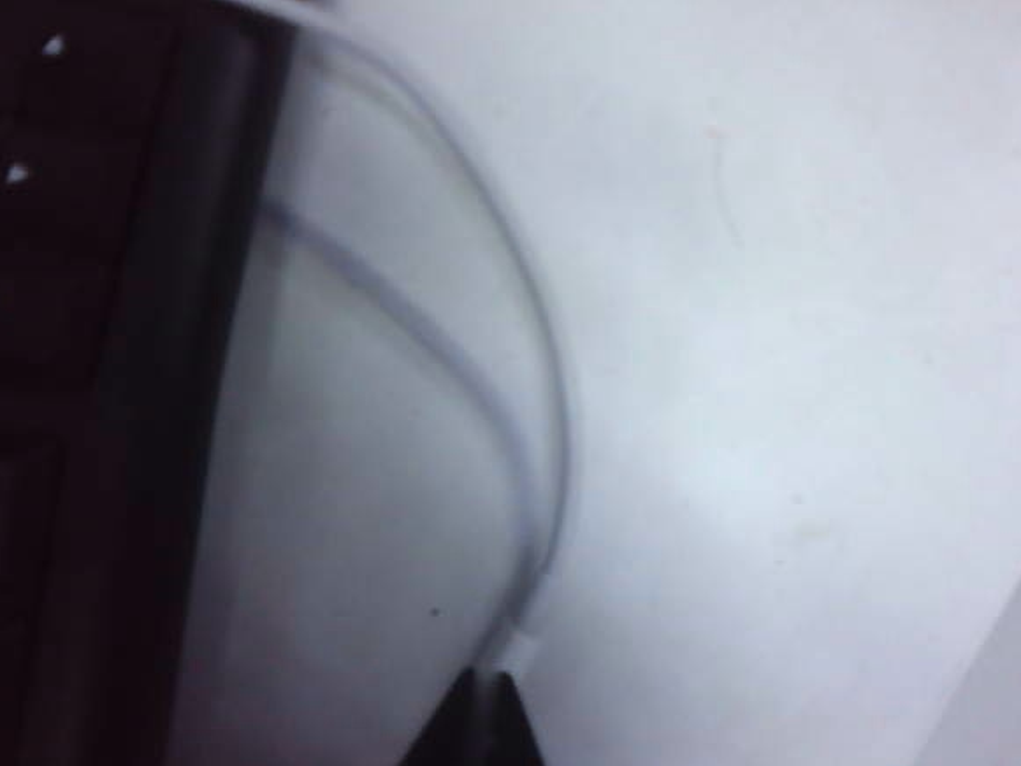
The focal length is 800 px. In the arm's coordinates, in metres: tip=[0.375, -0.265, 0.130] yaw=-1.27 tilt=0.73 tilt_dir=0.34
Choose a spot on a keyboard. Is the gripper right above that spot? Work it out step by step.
Keyboard: pixel (132, 90)
Where the gripper would land: (514, 644)
Error right in the picture ≈ -0.062 m
Error up in the picture ≈ 0.085 m
Picture right, in the arm's axes = (cos(yaw), sin(yaw)) = (cos(-1.27), sin(-1.27)) = (0.296, -0.955)
Picture up, in the arm's axes = (-sin(yaw), cos(yaw)) = (0.955, 0.296)
Move = error right * picture right + error up * picture up = -0.062 * (0.296, -0.955) + 0.085 * (0.955, 0.296) = (0.063, 0.084) m
Goal = tip + move = (0.375, -0.265) + (0.063, 0.084) = (0.438, -0.181) m
Length of the move = sqrt(0.063^2 + 0.084^2) = 0.105 m
Lined up (within 0.02 m)? 0.105 >= 0.02, so no
